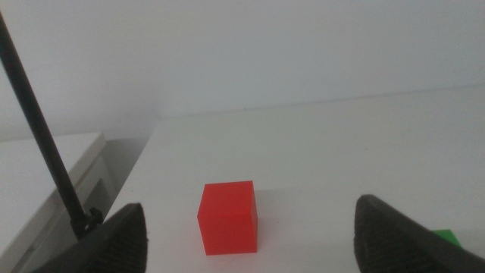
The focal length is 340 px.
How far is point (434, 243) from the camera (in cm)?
8.4
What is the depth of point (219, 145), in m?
0.56
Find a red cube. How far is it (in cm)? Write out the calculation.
Location: (226, 215)
Endpoints: (225, 183), (229, 253)
Size in pixels = sqrt((229 - 225)^2 + (253 - 183)^2) = 70 px
Actual size: about 7.0 cm
Depth = focal length * actual size / size in pixels = 340 * 7.0 / 70 = 34.0 cm
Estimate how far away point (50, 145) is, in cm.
44.9
